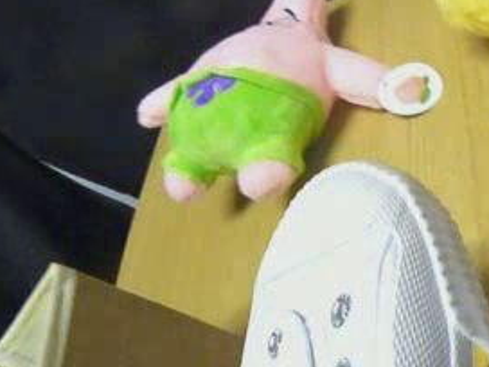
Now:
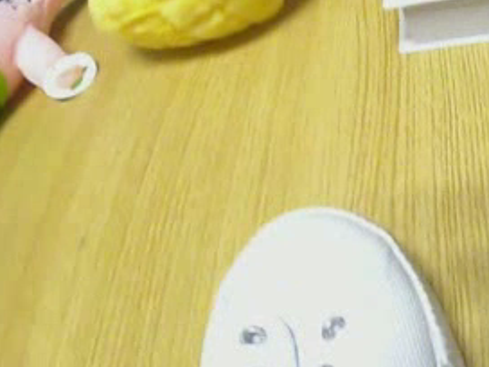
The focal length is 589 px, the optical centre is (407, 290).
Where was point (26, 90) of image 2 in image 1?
[345, 115]
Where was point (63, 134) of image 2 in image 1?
[443, 150]
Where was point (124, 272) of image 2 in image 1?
out of view
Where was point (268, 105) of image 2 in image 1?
out of view
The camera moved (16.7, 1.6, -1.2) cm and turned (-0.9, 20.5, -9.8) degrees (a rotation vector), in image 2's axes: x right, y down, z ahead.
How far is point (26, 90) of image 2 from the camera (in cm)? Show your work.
In image 1: (345, 115)
Lens distortion: too large to triangulate
Estimated depth: about 43.8 cm
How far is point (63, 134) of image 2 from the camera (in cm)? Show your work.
In image 1: (443, 150)
Lens distortion: too large to triangulate
Estimated depth: about 37.4 cm
